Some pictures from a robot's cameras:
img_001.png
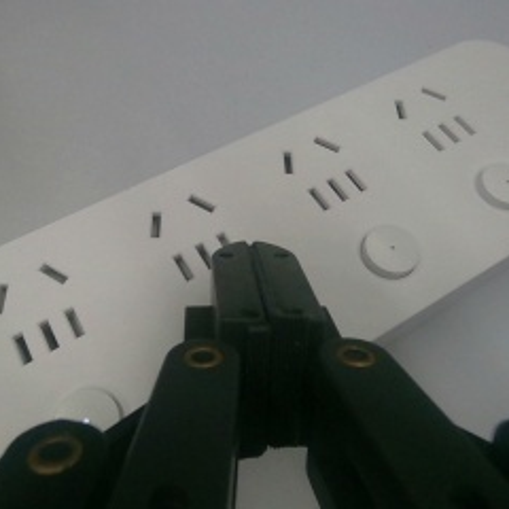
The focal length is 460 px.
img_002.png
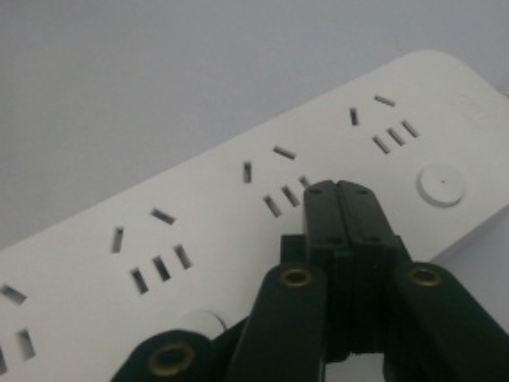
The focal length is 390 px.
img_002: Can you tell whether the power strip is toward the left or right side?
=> left
